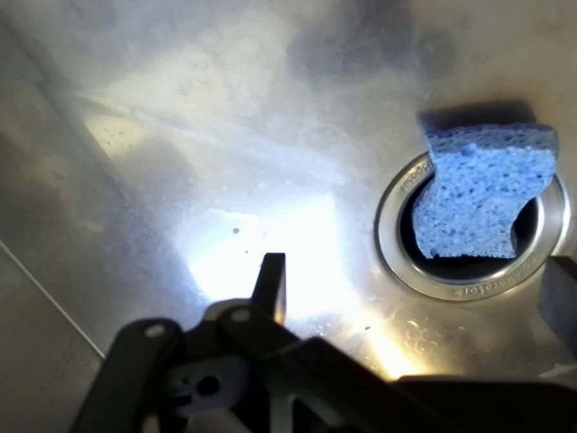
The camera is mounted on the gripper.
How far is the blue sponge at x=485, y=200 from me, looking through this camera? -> 274 millimetres
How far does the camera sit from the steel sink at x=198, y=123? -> 275 millimetres
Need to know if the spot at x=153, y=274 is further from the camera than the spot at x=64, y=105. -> yes
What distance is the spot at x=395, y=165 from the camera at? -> 277 millimetres
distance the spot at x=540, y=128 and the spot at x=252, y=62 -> 154 millimetres
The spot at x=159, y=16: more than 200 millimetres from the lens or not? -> yes
